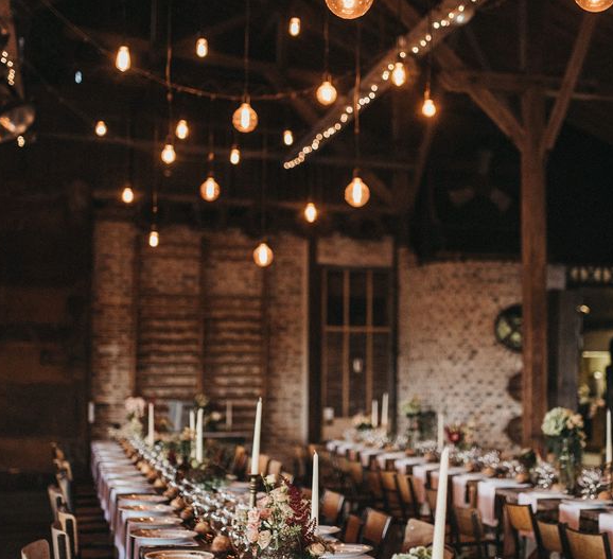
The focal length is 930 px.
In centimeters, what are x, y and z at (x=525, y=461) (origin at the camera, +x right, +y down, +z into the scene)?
(196, 163, 825)

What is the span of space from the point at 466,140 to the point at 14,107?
7973 mm

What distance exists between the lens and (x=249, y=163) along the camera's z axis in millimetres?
14950

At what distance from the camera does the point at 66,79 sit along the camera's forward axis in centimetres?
1427

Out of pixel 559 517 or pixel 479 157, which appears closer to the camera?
pixel 559 517

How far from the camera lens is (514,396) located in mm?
14557

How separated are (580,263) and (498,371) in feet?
7.01

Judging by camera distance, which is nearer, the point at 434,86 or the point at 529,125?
the point at 529,125

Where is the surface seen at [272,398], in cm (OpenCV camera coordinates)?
(-55, 188, 1476)

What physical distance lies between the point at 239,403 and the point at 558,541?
913cm

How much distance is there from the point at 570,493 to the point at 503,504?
2.48ft

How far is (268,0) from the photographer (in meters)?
13.4

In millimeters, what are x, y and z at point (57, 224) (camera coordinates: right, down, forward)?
(-3677, -814, 13921)

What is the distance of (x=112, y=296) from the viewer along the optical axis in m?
14.2

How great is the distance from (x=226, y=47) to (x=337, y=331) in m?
4.89

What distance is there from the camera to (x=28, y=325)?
13.7m

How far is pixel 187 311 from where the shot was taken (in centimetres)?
1445

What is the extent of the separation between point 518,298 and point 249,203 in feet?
14.7

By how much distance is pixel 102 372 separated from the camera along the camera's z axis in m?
14.0

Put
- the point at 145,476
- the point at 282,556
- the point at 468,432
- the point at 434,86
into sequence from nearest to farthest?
1. the point at 282,556
2. the point at 145,476
3. the point at 468,432
4. the point at 434,86

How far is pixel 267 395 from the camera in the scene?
48.3ft

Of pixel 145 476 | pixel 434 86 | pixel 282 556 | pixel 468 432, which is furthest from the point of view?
pixel 434 86

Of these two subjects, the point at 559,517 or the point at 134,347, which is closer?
the point at 559,517
